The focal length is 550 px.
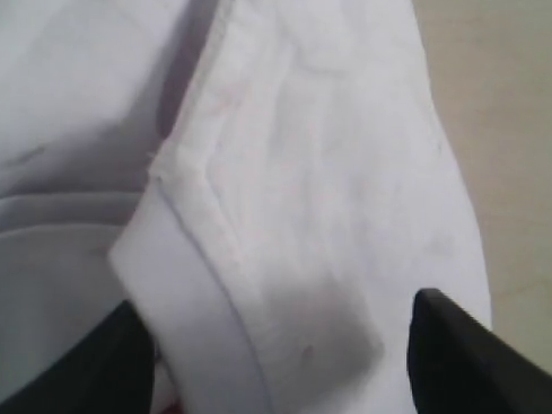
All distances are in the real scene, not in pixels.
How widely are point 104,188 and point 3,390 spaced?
6.4 cm

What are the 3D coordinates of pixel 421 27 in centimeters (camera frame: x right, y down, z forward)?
(4.3, -5.3, 16.2)

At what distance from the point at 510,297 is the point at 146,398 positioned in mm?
107

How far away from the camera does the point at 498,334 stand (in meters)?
0.164

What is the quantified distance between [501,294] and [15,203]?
143mm

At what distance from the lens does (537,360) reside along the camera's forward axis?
0.164 meters

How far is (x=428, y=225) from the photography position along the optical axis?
15.9 centimetres

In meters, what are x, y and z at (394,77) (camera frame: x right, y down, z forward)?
(0.034, -0.037, 0.156)

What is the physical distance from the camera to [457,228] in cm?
16.1

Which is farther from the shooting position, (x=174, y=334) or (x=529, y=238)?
(x=529, y=238)

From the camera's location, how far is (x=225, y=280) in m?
0.111

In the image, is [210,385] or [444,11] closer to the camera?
[210,385]

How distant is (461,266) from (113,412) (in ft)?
0.344

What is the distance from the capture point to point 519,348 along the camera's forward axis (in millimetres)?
164

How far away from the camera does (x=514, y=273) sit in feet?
0.536

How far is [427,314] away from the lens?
0.108 m

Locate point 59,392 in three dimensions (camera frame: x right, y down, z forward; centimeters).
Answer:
(-3.1, 2.6, 8.1)

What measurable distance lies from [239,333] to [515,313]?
0.093m

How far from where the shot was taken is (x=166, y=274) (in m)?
0.108

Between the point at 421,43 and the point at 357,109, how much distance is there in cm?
3.1

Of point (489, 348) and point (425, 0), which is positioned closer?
point (489, 348)
